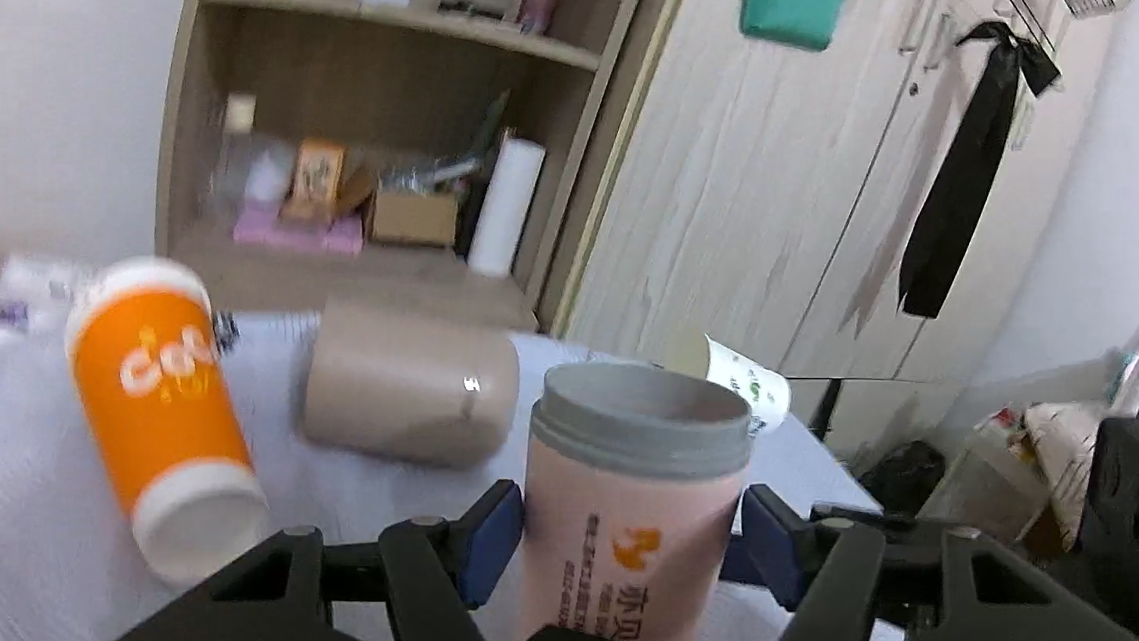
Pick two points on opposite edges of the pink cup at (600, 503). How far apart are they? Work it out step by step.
Real size ~ 4.9 cm
Edge pixels: (525, 497), (733, 516)
Size in the image = sqrt((733 - 525)**2 + (516 - 497)**2) = 209 px
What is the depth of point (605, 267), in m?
0.677
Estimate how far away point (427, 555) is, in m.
0.088
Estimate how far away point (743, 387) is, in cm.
40.5
